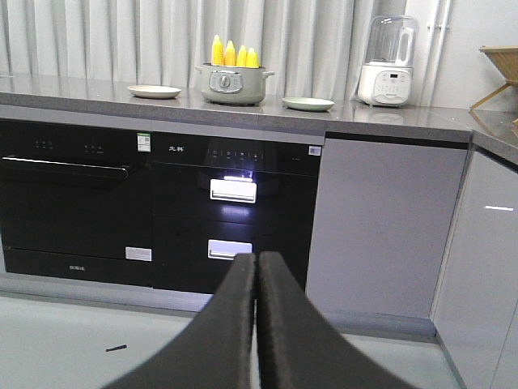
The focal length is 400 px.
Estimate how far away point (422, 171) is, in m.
1.355
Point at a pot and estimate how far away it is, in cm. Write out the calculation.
Pixel: (225, 84)
Opposite edges: (200, 82), (265, 87)
Size in the image = sqrt((265 - 200)^2 + (87 - 82)^2) = 65 px
Physical size: about 23.8 cm
Depth = focal length * physical size / size in the image = 400 * 23.8 / 65 = 146.5 cm
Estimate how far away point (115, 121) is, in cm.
138.9
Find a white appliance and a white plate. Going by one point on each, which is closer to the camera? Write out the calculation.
White appliance: pixel (385, 77), depth: about 167.0 cm
White plate: pixel (142, 91), depth: about 147.7 cm
Depths: 147.7 < 167.0
Closer: white plate
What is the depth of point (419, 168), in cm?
135.3
